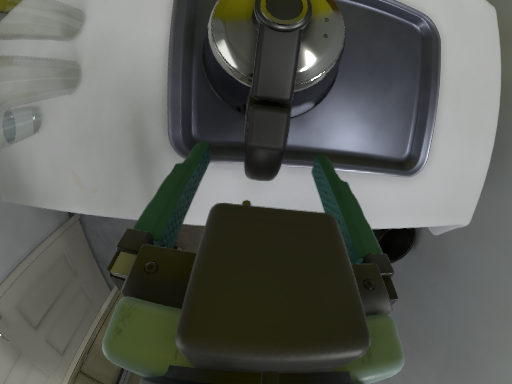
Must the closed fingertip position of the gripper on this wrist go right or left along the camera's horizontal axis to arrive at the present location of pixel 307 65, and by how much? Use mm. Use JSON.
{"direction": "right", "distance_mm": 27}

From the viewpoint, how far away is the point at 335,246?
42mm

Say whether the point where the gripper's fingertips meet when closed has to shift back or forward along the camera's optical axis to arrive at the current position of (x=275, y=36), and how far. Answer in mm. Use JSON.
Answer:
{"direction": "back", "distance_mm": 72}

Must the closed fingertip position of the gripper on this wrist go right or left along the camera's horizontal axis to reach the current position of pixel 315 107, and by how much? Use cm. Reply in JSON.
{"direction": "right", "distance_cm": 6.4}

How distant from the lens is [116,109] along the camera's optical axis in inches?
9.32

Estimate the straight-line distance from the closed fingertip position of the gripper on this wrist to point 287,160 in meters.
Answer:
0.09

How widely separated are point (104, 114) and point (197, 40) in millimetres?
162

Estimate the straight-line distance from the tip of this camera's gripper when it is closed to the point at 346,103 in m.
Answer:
0.14

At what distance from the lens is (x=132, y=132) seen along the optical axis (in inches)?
9.86

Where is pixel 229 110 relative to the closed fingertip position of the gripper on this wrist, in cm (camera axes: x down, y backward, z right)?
(-6.8, -7.3, -3.6)

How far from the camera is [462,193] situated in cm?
27.5

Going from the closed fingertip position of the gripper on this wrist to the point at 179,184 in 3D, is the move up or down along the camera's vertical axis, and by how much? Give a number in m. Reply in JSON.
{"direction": "down", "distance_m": 0.023}

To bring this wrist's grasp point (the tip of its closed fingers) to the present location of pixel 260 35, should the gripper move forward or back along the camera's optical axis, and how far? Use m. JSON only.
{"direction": "back", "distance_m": 0.072}

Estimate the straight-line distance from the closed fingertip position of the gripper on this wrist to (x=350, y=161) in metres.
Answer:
0.14

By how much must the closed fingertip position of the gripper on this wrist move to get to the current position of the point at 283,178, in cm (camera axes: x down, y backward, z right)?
(1.0, -10.7, 3.0)

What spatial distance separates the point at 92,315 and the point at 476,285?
2377 mm

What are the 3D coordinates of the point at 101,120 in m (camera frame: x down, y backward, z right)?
(-0.101, -0.242, -0.218)

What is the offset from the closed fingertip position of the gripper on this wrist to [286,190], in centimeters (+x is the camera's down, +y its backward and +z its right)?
(2.5, -11.4, 3.4)

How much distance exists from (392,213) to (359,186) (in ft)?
0.27

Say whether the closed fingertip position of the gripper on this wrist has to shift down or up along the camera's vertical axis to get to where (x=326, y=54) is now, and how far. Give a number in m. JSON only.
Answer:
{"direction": "up", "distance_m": 0.060}
